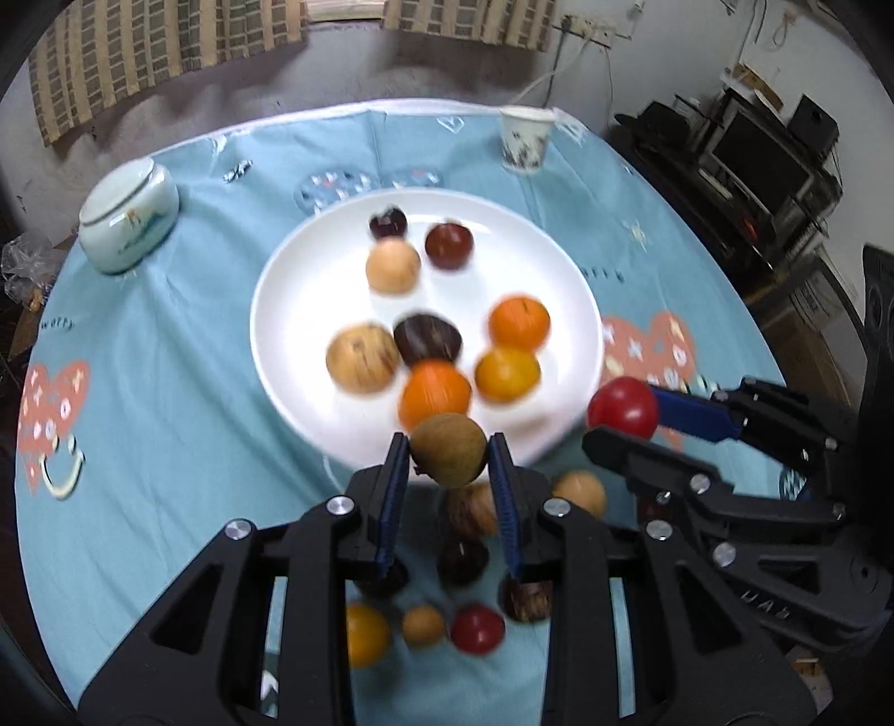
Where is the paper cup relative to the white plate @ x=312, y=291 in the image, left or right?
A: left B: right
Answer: B
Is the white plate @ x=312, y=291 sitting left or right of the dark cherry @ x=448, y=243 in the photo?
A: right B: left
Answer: B
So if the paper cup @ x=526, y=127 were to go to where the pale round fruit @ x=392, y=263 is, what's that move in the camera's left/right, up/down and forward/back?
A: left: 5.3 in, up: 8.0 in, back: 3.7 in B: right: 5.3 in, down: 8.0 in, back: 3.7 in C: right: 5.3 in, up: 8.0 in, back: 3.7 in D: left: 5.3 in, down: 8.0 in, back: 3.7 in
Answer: D
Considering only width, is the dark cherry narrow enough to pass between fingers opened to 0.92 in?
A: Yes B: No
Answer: B
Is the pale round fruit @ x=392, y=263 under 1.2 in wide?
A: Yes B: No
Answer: B
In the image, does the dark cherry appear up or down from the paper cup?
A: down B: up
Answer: A
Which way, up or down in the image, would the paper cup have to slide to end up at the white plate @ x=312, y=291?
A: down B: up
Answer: A
